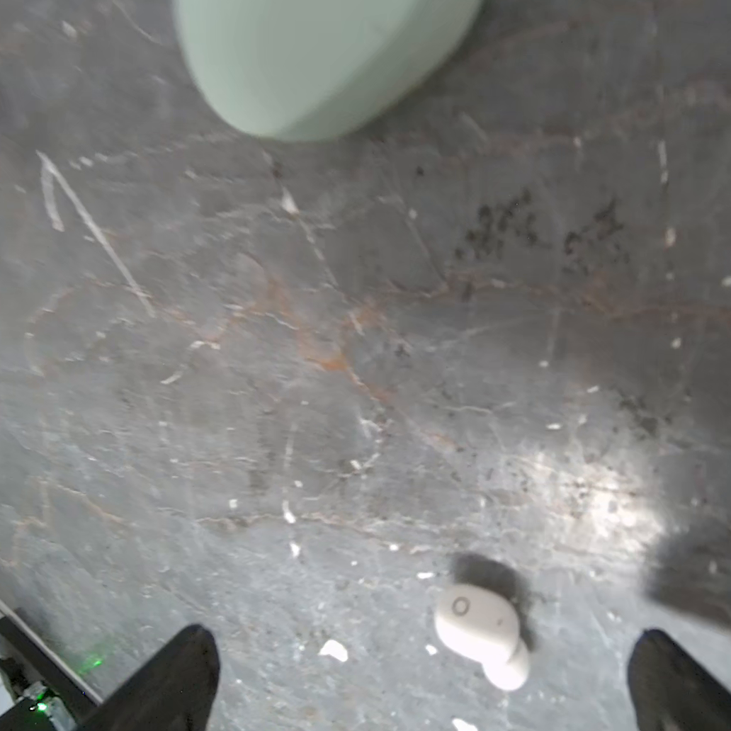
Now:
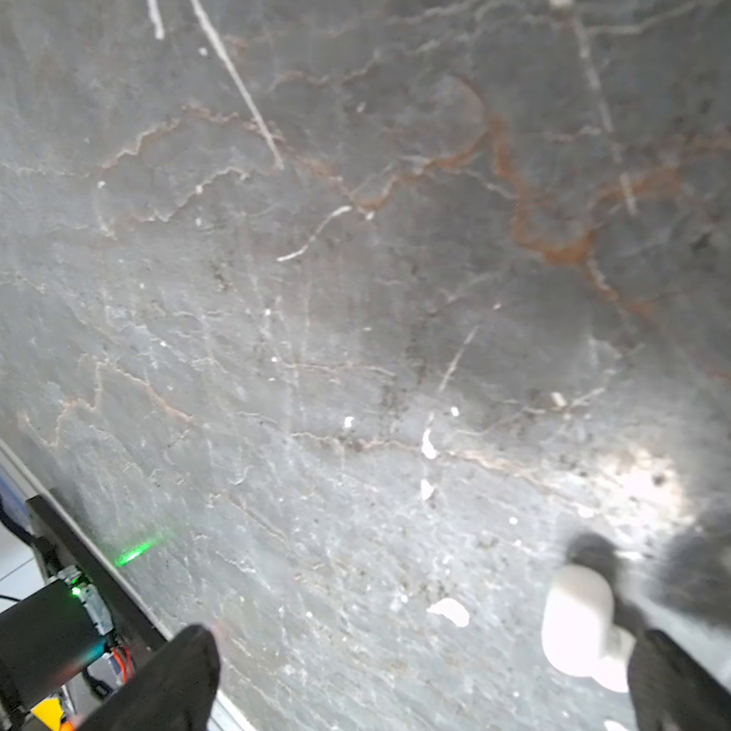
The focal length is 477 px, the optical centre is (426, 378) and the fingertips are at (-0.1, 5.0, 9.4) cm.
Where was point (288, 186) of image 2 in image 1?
[160, 329]
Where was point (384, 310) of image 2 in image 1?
[238, 413]
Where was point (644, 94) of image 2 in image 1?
[346, 263]
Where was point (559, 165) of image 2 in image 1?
[315, 307]
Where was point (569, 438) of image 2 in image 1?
[369, 492]
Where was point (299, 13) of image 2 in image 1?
[146, 214]
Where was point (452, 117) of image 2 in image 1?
[249, 279]
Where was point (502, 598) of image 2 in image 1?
[363, 630]
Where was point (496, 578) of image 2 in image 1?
[355, 614]
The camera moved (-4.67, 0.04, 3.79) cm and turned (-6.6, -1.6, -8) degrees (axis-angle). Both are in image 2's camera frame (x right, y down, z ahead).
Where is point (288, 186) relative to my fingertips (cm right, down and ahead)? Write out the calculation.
In image 1: (160, 329)
Lens distortion: small
Without the rotation = (160, 329) rotated by (6.6, 1.6, 8) degrees = (185, 238)
Parallax in x = 185 - 288 = -103 px
Pixels from centre = 185 - 426 = -241 px
Depth = (focal length * move right - pixels from centre * move ahead) / parallax = (477 * (-4.67) - (-241) * 3.79) / (-103) = (-2227.59 - (-913.39)) / (-103) = -1314.2 / (-103) = 12.8 cm
Right of the camera ≈ -3.7 cm
Down from the camera ≈ -4.8 cm
Offset = (right, down, depth) - fingertips = (-3.7, -4.8, 12.8) - (-0.1, 5.0, 9.4) = (-3.6, -9.8, 3.4) cm
Between the fingers? no
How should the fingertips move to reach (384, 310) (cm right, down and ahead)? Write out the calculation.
In image 1: (238, 413)
Lens distortion: small
Without the rotation = (238, 413) rotated by (6.6, 1.6, 8) degrees = (254, 333)
Parallax in x = 254 - 384 = -130 px
Pixels from centre = 254 - 426 = -172 px
Depth = (focal length * move right - pixels from centre * move ahead) / parallax = (477 * (-4.67) - (-172) * 3.79) / (-130) = (-2227.59 - (-651.88)) / (-130) = -1575.71 / (-130) = 12.1 cm
Right of the camera = (x - centre x) * depth / focal length = (384 - 426) * 12.1 / 477 = -1.1 cm
Down from the camera = (y - centre y) * depth / focal length = (310 - 378) * 12.1 / 477 = -1.7 cm
Offset = (right, down, depth) - fingertips = (-1.1, -1.7, 12.1) - (-0.1, 5.0, 9.4) = (-1.0, -6.7, 2.7) cm
Between the fingers? no
